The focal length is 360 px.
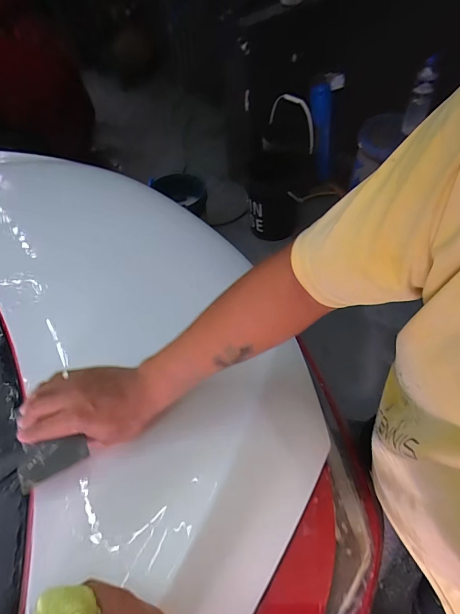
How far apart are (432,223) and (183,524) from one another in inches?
15.61

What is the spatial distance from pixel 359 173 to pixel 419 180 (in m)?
1.595

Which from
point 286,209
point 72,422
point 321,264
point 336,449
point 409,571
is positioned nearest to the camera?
point 321,264

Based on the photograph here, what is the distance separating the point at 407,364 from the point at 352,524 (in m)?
0.308

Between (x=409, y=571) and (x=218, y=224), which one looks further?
(x=218, y=224)

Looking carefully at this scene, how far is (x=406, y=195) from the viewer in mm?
275

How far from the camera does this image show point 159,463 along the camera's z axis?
0.447 m

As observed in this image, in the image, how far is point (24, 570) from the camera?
34.0 cm

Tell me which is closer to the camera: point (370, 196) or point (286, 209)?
point (370, 196)

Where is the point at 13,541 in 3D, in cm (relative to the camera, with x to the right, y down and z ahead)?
(-21.5, 23.3, 35.3)

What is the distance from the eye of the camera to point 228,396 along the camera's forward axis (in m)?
0.519

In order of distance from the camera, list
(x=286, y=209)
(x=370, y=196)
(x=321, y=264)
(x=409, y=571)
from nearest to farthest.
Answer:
(x=370, y=196) < (x=321, y=264) < (x=409, y=571) < (x=286, y=209)

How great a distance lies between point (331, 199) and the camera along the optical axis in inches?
90.30

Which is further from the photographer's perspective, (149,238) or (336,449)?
(149,238)

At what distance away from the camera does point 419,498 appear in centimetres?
39.5

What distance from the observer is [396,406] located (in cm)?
47.8

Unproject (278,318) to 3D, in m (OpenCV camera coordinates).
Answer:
(0.055, 0.013, 0.405)

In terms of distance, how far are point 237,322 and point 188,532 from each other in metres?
0.243

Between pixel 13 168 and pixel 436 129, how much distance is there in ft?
4.071

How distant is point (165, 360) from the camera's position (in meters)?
0.421

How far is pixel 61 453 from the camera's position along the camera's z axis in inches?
16.00

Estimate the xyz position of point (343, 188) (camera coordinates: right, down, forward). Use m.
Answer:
(0.736, -0.769, 2.303)

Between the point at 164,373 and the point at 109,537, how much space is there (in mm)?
179
